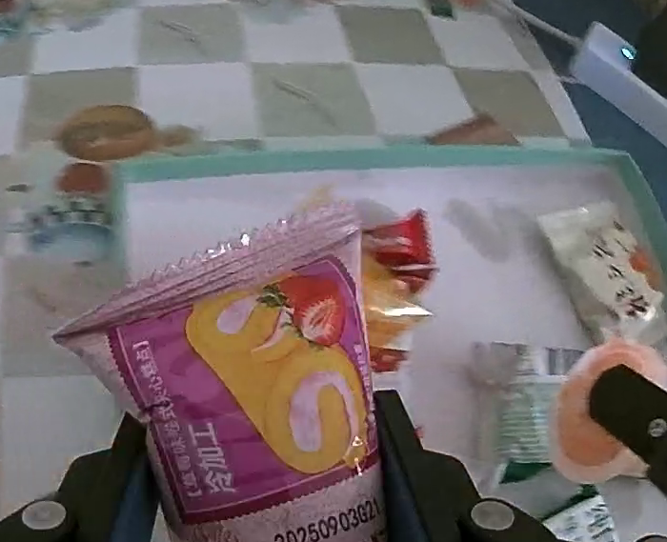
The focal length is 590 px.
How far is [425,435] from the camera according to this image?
0.244 m

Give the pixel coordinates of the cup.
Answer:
(596, 431)

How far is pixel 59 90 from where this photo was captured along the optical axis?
292 millimetres

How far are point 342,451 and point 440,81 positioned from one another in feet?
0.996

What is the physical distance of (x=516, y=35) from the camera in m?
0.398

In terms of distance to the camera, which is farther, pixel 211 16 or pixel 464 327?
pixel 211 16

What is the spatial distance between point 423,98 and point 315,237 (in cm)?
25.8

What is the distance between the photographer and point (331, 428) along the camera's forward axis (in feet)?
0.317

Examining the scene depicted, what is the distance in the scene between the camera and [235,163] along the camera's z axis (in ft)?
0.852

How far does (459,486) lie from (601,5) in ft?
1.715

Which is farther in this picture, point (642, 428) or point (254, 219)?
point (254, 219)

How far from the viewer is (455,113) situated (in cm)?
34.0

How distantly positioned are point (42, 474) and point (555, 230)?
272 mm

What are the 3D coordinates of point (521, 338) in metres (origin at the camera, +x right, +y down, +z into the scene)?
(0.093, 0.033, 0.277)

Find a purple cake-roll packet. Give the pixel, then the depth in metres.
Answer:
[263,422], 0.094 metres

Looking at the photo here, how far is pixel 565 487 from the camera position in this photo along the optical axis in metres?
0.238

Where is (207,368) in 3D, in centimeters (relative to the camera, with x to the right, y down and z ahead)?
(-2.1, 1.6, 9.5)

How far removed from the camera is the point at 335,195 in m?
0.288

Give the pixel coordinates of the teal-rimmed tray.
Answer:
(357, 165)

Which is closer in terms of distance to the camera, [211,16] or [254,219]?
[254,219]
